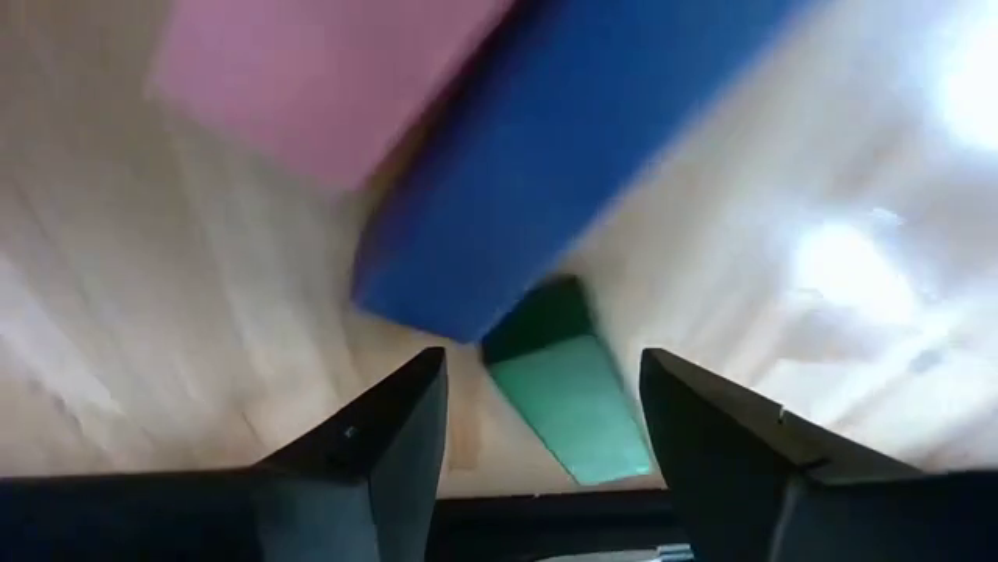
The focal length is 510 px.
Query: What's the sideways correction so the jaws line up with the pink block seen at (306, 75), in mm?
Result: Approximately 33 millimeters to the left.
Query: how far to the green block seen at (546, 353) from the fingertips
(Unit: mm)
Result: Around 8 millimeters, I'd say.
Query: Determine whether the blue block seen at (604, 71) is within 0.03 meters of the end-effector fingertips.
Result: no
